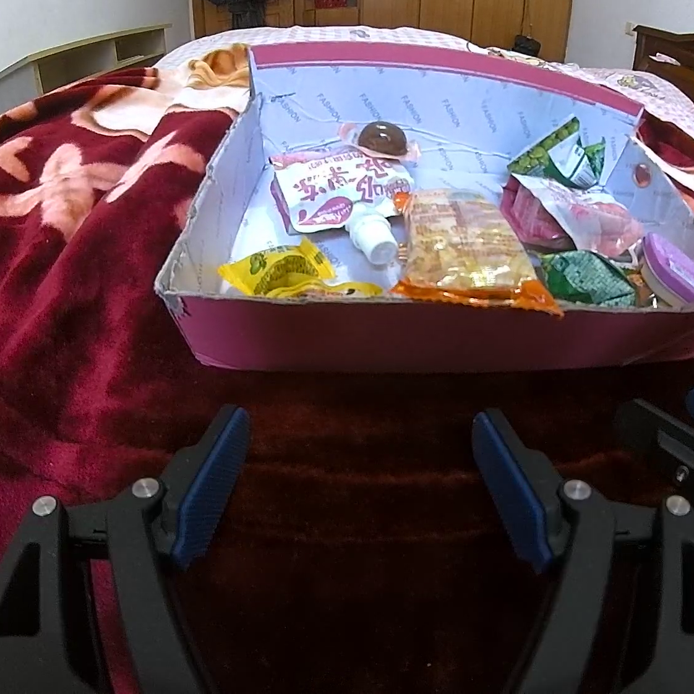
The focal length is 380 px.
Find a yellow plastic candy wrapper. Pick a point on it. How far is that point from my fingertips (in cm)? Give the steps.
Where the fingertips would meet: at (357, 412), depth ≈ 13.1 cm
Yellow plastic candy wrapper: at (262, 271), depth ≈ 16.0 cm
Forward = object depth − fingertip depth = 16.0 − 13.1 = 2.9 cm
Right of the fingertips ≈ -4.1 cm
Down from the fingertips ≈ -5.3 cm
Distance = √(forward² + right² + down²) = √(2.9² + (-4.1)² + (-5.3)²) = 7.3 cm
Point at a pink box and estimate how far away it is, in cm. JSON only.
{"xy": [472, 109], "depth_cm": 21.7}
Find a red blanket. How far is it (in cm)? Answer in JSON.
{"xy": [35, 368], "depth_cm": 12.0}
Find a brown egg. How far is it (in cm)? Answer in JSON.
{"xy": [382, 137], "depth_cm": 19.6}
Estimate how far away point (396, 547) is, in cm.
9.1
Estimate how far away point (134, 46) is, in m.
1.292
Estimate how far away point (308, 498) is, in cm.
9.8
